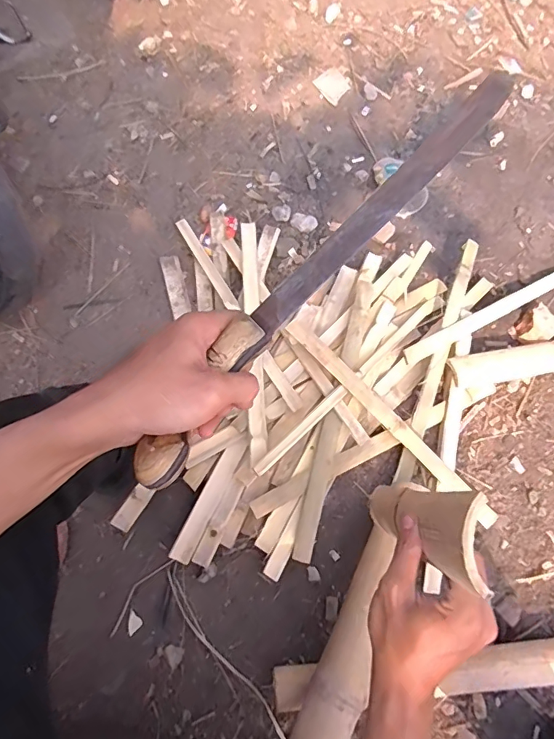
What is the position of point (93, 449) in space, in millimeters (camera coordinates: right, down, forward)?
(-120, 52, 312)

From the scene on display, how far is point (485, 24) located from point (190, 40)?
84.7 centimetres

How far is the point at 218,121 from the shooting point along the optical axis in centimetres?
118.4

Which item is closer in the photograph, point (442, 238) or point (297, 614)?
point (297, 614)

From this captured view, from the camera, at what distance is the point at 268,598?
2.713 ft

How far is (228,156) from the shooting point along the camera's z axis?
1.141 m

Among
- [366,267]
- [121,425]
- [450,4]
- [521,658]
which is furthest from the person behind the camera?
[450,4]

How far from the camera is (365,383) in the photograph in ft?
2.931

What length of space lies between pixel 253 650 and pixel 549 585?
52.6cm

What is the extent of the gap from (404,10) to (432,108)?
1.290 ft

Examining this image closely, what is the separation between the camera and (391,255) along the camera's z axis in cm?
106.4

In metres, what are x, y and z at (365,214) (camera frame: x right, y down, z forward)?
(0.065, -0.114, 0.351)

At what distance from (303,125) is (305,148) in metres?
0.073

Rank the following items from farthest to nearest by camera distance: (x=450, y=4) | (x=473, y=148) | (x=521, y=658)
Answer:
(x=450, y=4) → (x=473, y=148) → (x=521, y=658)

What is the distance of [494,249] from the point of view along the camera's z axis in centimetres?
109.6

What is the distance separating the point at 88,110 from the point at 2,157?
23.7cm

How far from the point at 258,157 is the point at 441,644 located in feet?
3.547

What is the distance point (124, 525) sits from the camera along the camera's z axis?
2.620 ft

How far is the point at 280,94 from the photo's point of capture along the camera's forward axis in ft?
4.027

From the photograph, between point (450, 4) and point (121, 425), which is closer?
point (121, 425)

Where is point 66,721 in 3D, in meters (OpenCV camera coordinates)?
(-0.325, 0.544, 0.740)

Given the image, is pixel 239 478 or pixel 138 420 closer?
pixel 138 420

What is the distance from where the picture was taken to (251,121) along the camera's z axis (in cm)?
119.1
